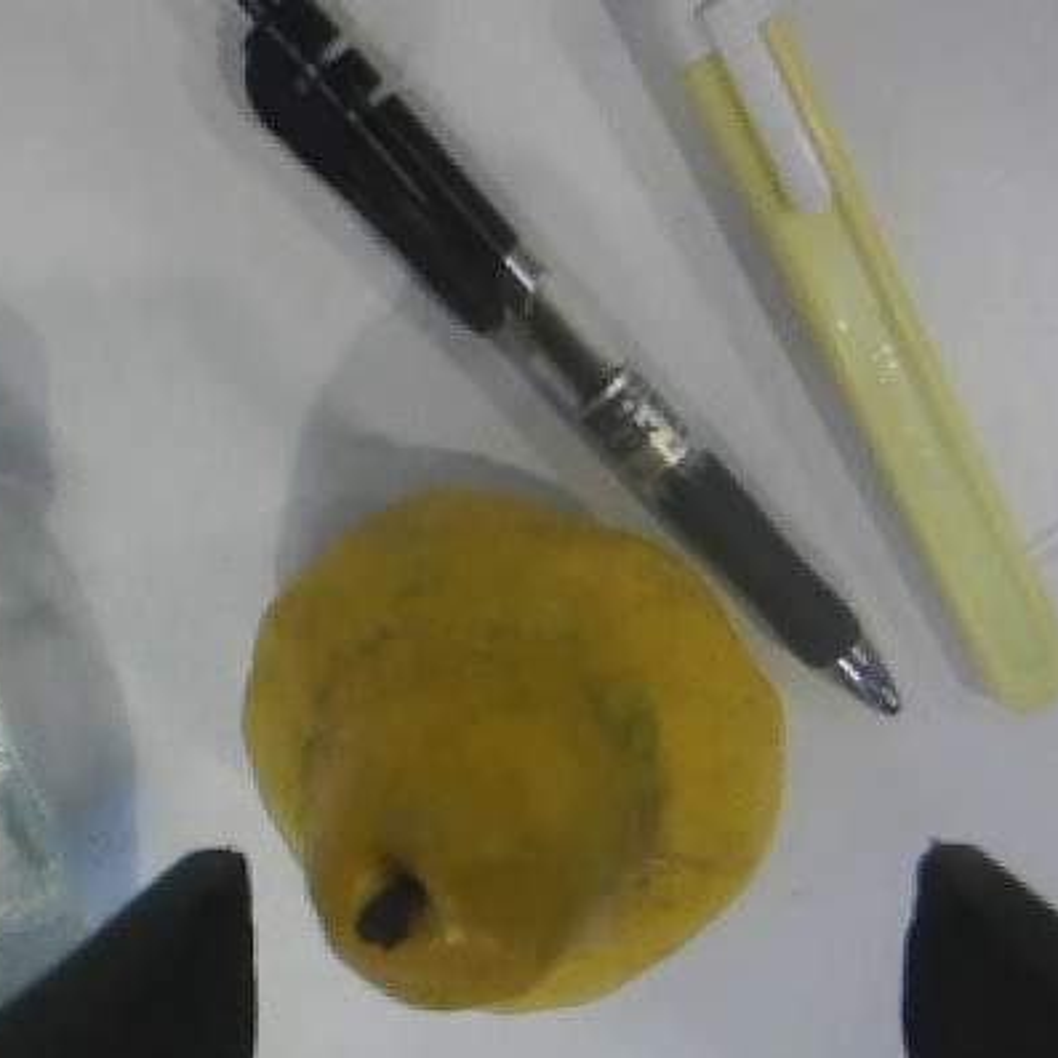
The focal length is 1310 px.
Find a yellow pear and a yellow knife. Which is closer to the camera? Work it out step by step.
Yellow pear: at (507, 750), depth ≈ 13.8 cm
Yellow knife: at (878, 374), depth ≈ 19.2 cm
Compare the depths: 13.8 < 19.2
Answer: yellow pear
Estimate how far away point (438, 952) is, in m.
0.129
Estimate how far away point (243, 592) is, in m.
0.204
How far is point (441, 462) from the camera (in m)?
0.199
